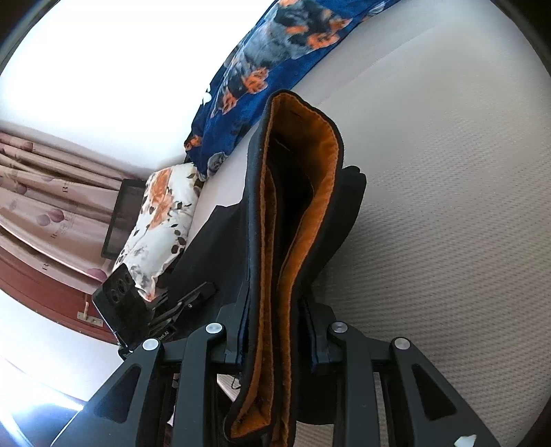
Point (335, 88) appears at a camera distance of 222 millimetres.
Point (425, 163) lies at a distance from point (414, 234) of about 47 millimetres.
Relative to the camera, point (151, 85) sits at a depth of 511 millimetres.
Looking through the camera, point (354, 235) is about 135 millimetres away.
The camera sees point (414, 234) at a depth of 98 millimetres.
